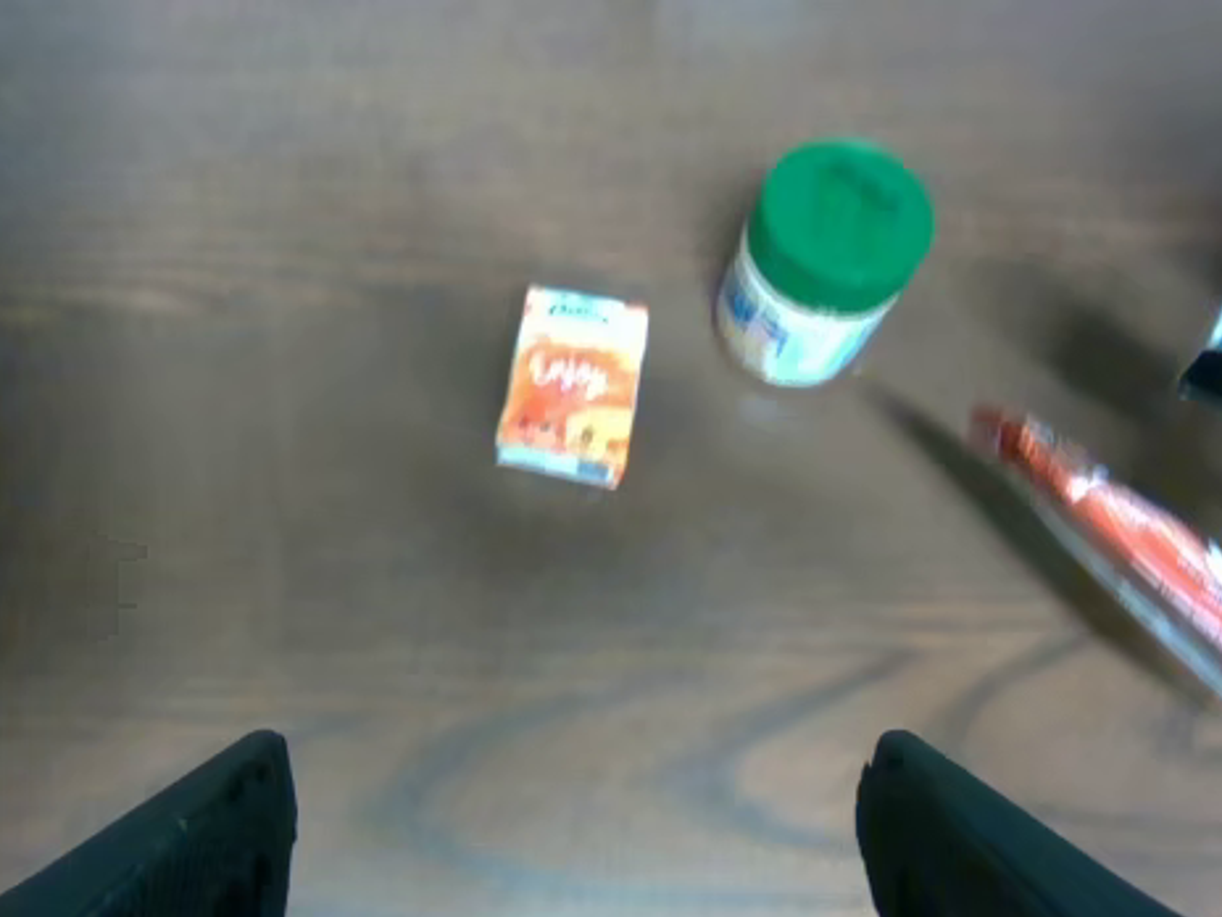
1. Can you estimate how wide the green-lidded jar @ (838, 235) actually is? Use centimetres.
6.1 centimetres
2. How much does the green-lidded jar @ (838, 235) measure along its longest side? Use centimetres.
9.7 centimetres
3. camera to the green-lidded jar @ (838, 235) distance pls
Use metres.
0.312 metres
